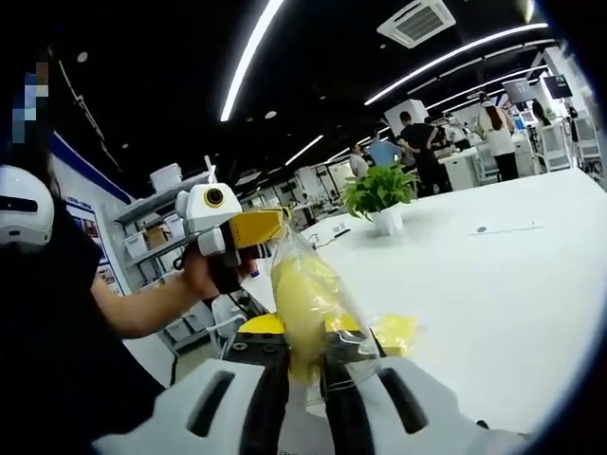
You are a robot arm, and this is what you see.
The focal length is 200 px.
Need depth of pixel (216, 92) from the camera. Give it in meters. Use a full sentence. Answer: Looking through the camera, pixel (216, 92) is about 2.075 m away.
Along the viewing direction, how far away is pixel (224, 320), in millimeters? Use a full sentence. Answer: The camera is separated from pixel (224, 320) by 1115 mm.
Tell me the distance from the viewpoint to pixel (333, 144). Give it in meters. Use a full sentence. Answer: Pixel (333, 144) lies at roughly 5.423 m from the camera.
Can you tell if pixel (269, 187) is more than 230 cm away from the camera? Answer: Yes.
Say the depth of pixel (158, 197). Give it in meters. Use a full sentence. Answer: From the viewpoint of this photo, pixel (158, 197) is 1.819 m away.
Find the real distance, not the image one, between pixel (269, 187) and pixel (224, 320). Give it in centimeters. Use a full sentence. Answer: Between pixel (269, 187) and pixel (224, 320), the distance is 480.2 cm.
